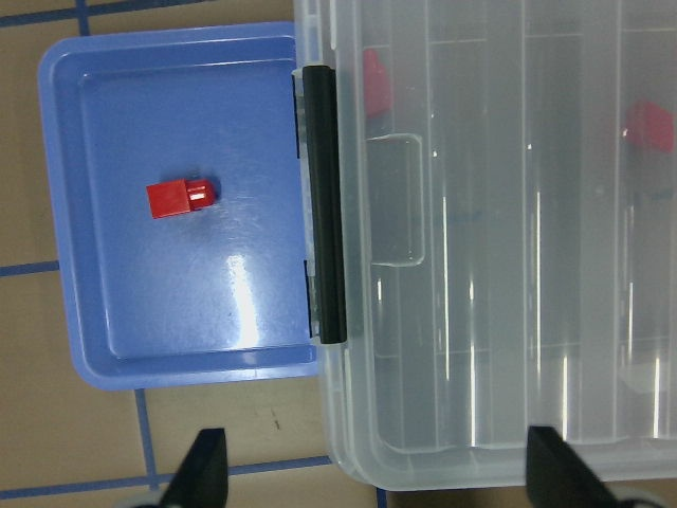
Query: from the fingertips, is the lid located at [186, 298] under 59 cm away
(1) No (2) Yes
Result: 2
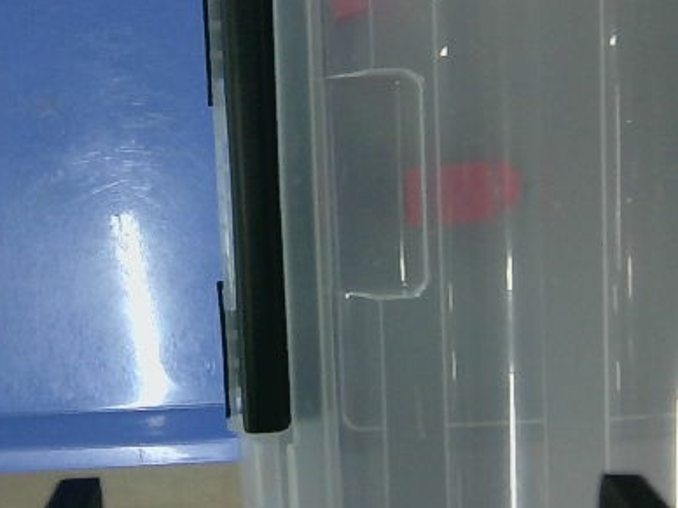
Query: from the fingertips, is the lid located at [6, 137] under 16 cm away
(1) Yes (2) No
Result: 2
